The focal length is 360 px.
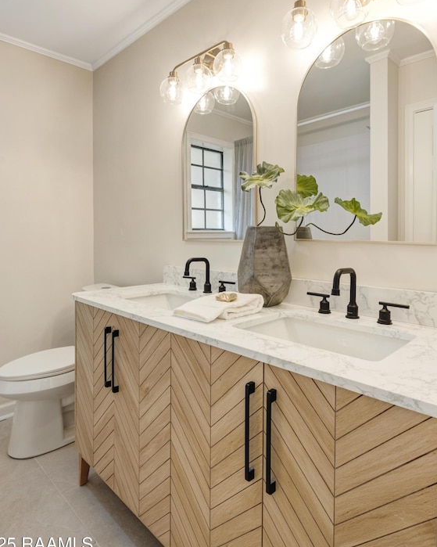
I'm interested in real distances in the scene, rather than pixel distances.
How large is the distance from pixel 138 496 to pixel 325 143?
1509 millimetres

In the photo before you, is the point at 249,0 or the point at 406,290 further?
the point at 249,0

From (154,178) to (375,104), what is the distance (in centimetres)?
135

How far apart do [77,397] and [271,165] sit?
1.43 meters

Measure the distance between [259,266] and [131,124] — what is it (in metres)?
1.56

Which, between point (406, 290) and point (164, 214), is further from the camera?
point (164, 214)

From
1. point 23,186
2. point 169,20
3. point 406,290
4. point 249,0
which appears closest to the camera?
point 406,290

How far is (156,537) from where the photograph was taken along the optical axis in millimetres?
1268

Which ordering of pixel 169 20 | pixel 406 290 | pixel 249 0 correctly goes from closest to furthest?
pixel 406 290 → pixel 249 0 → pixel 169 20

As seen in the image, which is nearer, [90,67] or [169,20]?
[169,20]

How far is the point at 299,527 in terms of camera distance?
84cm

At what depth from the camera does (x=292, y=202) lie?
137 centimetres

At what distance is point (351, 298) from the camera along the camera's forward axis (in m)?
1.24

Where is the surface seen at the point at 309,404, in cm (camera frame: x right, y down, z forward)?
(20, 28, 80)

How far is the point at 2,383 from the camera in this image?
193 cm

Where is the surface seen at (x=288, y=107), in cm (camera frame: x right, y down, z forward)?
(30, -70, 149)

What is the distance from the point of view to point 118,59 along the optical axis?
2.46 meters

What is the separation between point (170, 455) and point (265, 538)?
39 cm

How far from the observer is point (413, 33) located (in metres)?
1.15

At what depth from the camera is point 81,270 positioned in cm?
280

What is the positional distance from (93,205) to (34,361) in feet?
4.19

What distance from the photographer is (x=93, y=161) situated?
2788 millimetres

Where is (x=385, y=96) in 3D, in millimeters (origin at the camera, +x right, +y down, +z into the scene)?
(576, -612, 1229)
